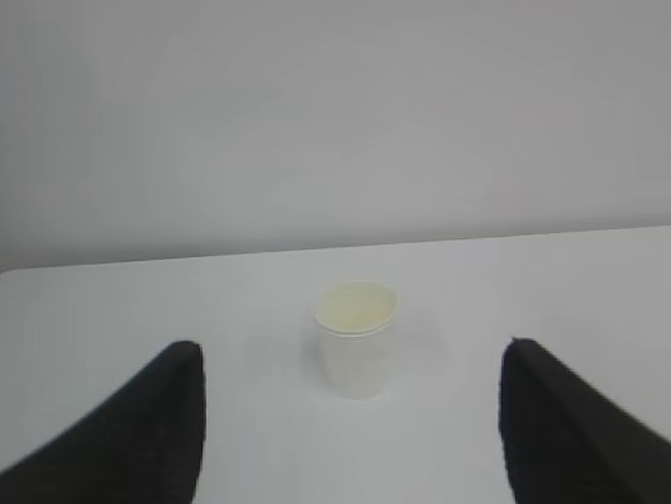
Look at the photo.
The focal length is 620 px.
What's the z-distance of the paper cup at (356,337) from the camera? Roughly is fine.
20 inches from the camera.
Work out how far the surface at (237,194) is from the camera's viewpoint. Roughly is fine.
It's about 29 inches away.
closer one? the surface at (4,265) / the surface at (452,459)
The surface at (452,459) is in front.
What's the range from the camera to the surface at (279,148)? Roughly is fine.
Estimated at 28 inches.
Is the surface at (661,193) out past 60 inches from the camera? Write 1 for yes and 0 for no.
0
how far is it the surface at (279,148) to the paper cup at (356,337)
Roughly is fine.
11 inches or so.
is the camera less than 65 inches away from the surface at (263,257)
Write 1 for yes and 0 for no.
1
Determine the distance from the surface at (579,289) to the surface at (237,194). Roughly is fine.
Looks like 16 inches.
